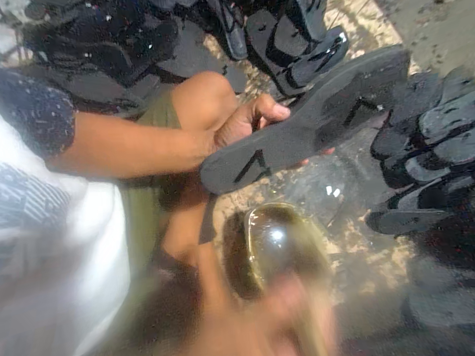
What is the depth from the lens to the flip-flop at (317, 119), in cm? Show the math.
Edge pixels: (212, 193), (409, 55)
True span parallel to the image plane ≈ 28.3 cm
Apparent span = √((409 - 212)² + (193 - 55)²) = 241 px
Focal length ≈ 230 px
Depth = focal length · true span / apparent span = 230 · 28.3 / 241 = 27.0 cm
